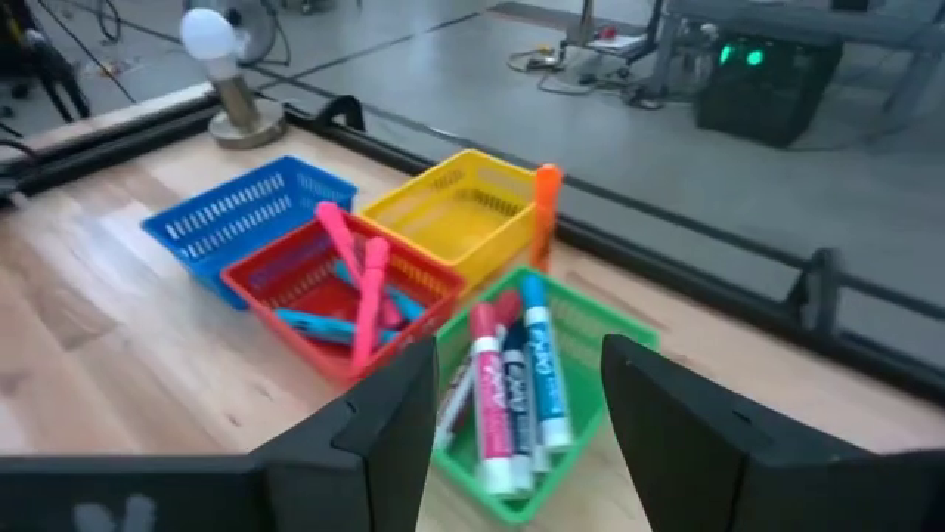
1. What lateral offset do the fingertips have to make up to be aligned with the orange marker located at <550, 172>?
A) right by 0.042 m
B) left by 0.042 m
A) right by 0.042 m
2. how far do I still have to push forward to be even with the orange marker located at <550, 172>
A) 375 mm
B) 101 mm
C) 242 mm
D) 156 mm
C) 242 mm
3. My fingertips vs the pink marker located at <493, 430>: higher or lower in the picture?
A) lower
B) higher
B) higher
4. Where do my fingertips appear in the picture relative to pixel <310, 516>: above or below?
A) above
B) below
A) above
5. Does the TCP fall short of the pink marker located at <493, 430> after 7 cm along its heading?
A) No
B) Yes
B) Yes
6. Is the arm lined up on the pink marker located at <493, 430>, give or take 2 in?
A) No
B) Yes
A) No
